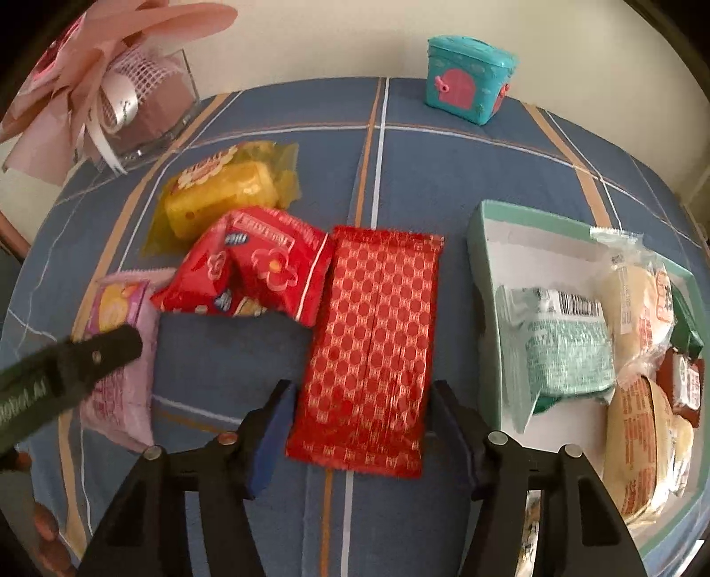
Which direction, right or left as seen by the camera, moves the yellow snack packet near <250, 173> horizontally farther from the red patterned wafer packet near <368, 373>?
A) left
B) right
-> A
If I tell a helper to swap the red patterned wafer packet near <368, 373> with the small red packet near <260, 259>, in which direction would they carry the red patterned wafer packet near <368, 373> across the image, right or left?
A) right
B) left
-> B
If the photo were rotated 90 degrees clockwise, which would be further left: the red patterned wafer packet near <368, 373> or the yellow snack packet near <250, 173>?
A) the red patterned wafer packet
B) the yellow snack packet
-> A
